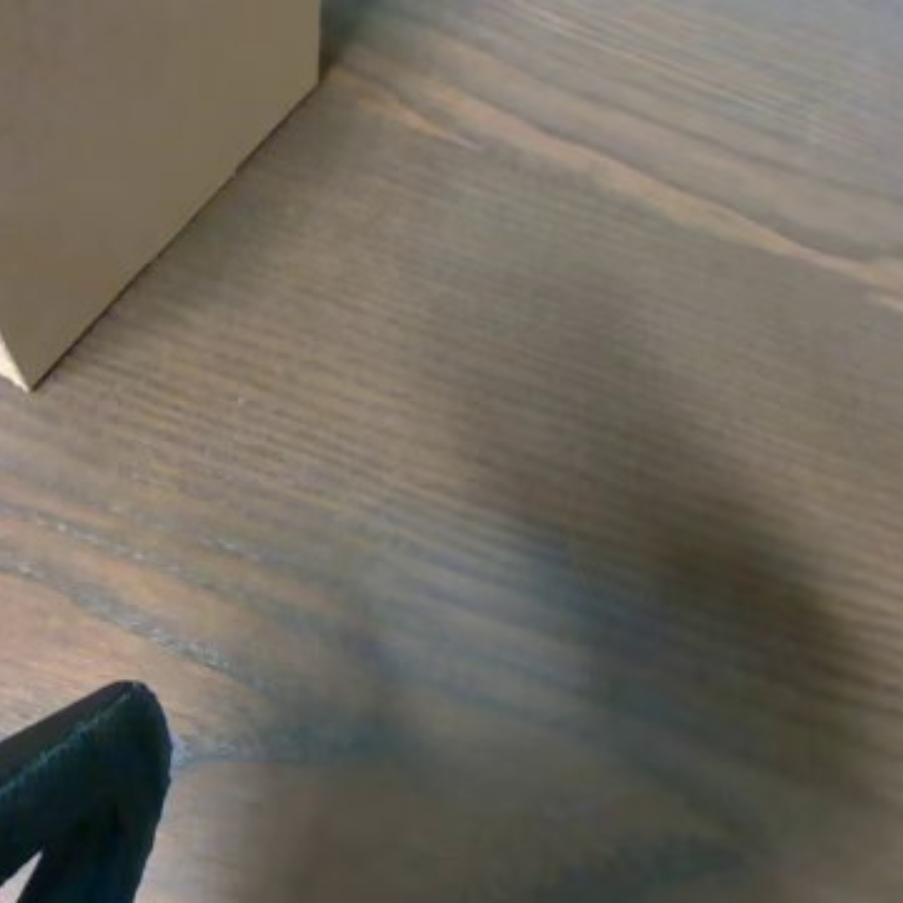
end-effector offset to the box at (3, 139) = left: 9.7 centimetres, then up: 6.2 centimetres, then forward: 7.9 centimetres
